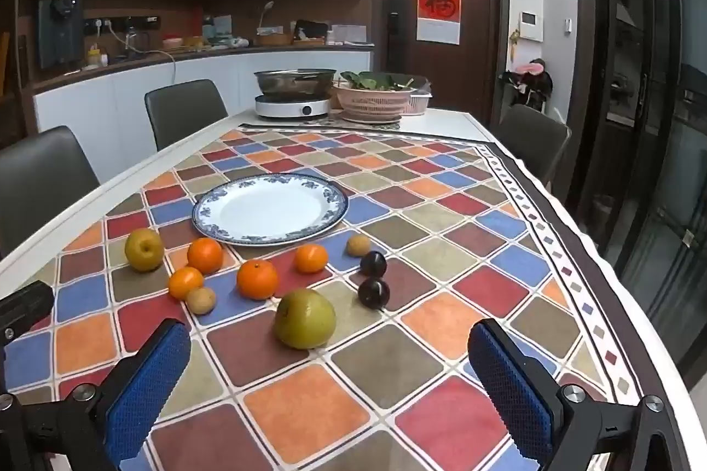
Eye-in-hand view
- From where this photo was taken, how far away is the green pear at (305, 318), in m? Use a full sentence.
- In camera coordinates, the green pear at (305, 318) has a depth of 0.241 metres.
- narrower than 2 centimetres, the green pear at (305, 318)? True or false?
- false
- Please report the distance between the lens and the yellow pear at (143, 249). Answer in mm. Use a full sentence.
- From the lens, the yellow pear at (143, 249) is about 325 millimetres away.
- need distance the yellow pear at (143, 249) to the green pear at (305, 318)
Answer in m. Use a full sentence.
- The yellow pear at (143, 249) and the green pear at (305, 318) sit about 0.206 metres from each other.
